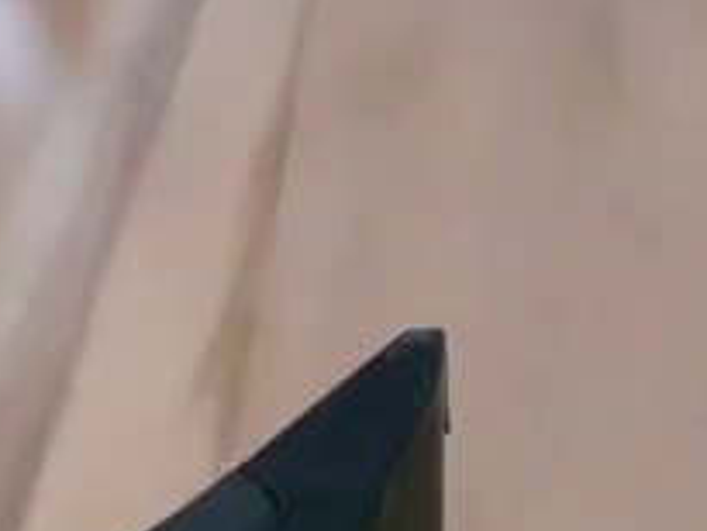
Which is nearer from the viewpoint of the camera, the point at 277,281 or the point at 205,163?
the point at 277,281

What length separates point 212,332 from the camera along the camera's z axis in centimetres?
29.5

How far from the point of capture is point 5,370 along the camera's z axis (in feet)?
0.997

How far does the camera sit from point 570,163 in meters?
0.312

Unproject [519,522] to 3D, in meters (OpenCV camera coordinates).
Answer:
(0.034, 0.052, 0.230)

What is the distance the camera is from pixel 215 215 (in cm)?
33.4

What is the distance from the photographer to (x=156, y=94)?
15.48 inches

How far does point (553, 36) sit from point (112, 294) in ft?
0.535

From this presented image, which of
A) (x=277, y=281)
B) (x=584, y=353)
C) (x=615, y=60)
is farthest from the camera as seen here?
(x=615, y=60)

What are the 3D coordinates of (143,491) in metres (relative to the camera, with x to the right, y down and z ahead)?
(-0.046, 0.050, 0.262)

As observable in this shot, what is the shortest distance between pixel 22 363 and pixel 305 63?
143 millimetres

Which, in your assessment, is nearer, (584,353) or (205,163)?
(584,353)

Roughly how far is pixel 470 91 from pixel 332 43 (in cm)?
6.6

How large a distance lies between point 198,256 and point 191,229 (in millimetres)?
14

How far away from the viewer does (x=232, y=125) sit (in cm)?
36.7

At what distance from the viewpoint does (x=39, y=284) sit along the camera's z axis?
328mm

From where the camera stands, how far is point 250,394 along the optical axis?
0.907 ft

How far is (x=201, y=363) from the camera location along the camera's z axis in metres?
0.288

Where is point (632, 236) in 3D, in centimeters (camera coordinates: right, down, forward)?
(7.2, -0.8, 28.3)

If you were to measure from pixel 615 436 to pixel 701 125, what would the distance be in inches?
4.42

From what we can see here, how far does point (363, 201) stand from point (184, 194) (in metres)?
0.059

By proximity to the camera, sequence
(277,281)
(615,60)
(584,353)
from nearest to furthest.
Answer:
(584,353)
(277,281)
(615,60)
